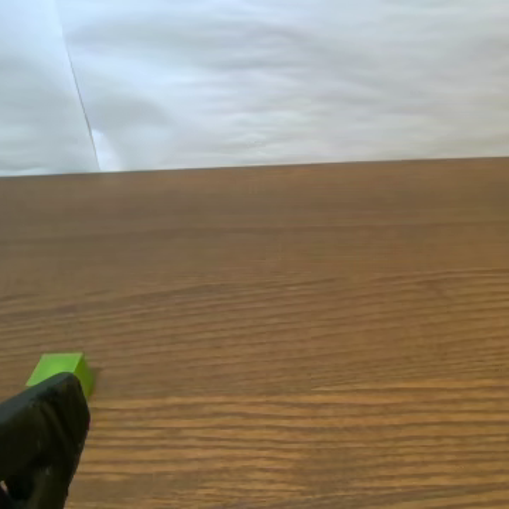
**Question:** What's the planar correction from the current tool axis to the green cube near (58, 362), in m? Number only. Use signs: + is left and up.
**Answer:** (0.169, -0.131)

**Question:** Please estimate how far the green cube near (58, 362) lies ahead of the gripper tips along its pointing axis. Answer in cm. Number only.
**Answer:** 16.0

